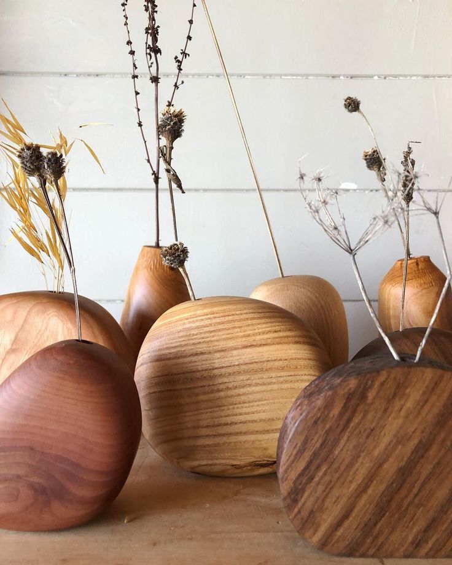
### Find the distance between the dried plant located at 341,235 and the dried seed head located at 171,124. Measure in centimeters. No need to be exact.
19 cm

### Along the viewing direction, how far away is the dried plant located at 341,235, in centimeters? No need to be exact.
48 cm

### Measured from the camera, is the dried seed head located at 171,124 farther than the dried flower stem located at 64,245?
yes

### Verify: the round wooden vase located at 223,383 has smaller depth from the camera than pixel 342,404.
no

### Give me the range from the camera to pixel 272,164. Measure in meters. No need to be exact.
0.82 m

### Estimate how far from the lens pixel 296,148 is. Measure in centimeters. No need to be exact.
82 cm

